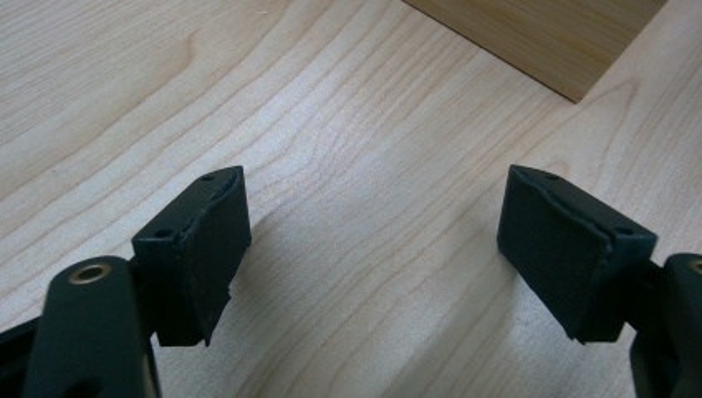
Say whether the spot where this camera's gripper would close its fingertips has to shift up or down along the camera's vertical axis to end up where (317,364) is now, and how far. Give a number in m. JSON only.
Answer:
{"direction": "down", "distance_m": 0.045}

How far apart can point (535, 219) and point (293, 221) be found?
6.3cm

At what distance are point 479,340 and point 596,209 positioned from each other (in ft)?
0.145

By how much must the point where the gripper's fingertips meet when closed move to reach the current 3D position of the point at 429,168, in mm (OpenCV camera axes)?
(20, -5, 5)

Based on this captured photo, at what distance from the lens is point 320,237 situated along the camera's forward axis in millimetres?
102

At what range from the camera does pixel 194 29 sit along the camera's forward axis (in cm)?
13.8

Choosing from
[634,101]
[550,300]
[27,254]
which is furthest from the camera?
[634,101]

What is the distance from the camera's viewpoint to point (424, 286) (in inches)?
3.81

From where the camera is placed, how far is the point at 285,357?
3.50 inches

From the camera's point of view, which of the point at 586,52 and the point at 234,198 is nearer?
the point at 234,198

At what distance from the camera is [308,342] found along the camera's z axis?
0.091 metres

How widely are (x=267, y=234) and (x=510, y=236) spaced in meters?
0.065

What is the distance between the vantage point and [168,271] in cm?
6.3

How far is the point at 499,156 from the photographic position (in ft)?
0.375

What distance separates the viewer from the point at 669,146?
4.60 inches

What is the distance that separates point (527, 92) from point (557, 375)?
0.090 meters

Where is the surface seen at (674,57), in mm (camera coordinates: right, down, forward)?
(121, -53, 134)

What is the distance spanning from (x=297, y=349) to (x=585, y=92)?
0.120 metres

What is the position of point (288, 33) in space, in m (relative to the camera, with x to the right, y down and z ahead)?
(-0.024, -0.063, 0.137)

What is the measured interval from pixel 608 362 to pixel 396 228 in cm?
6.2

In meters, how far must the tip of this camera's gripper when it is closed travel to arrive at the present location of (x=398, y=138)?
0.021

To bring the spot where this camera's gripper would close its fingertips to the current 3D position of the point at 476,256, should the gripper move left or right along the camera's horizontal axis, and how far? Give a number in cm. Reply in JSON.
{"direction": "right", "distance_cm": 3.0}

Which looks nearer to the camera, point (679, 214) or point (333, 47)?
point (679, 214)

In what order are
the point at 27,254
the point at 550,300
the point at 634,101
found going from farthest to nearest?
the point at 634,101 > the point at 27,254 > the point at 550,300

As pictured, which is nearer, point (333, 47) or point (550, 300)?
point (550, 300)

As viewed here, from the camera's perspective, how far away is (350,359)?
89 millimetres

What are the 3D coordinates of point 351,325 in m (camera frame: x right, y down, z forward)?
(0.000, 0.032, 0.092)
